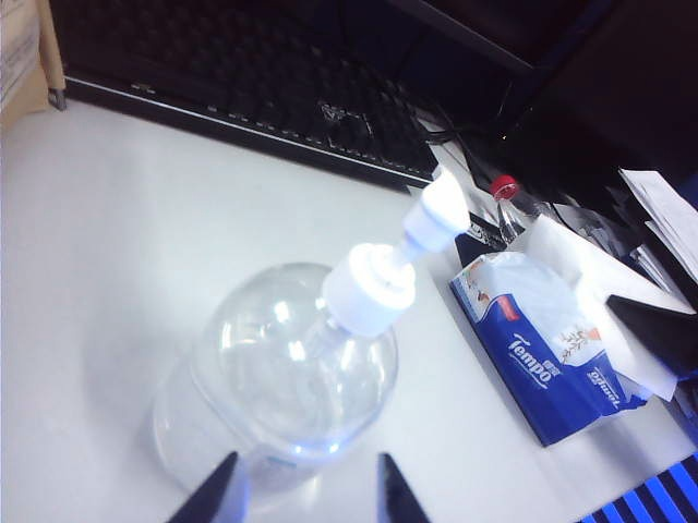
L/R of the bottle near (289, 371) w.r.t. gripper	Left
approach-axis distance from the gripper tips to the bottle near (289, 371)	75 mm
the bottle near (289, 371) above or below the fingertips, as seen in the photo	Above
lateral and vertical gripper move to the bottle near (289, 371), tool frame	17 mm to the left; 44 mm down
